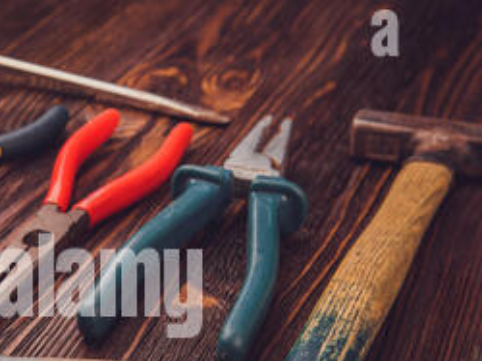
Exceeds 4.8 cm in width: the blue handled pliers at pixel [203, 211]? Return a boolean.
True
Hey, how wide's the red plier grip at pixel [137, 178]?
1.4 cm
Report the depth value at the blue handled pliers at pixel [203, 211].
57.1 cm
